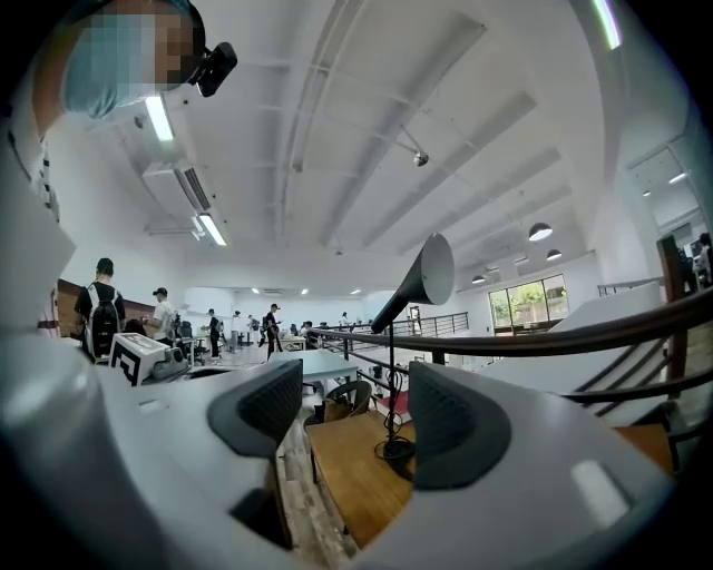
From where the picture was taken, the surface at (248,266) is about 14.8 ft away.
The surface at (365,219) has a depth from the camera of 14.7 ft.
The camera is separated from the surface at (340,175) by 9.4 ft.
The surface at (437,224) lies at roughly 15.4 ft from the camera.
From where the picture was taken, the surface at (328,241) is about 16.2 ft away.
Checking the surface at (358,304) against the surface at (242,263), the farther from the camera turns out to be the surface at (358,304).
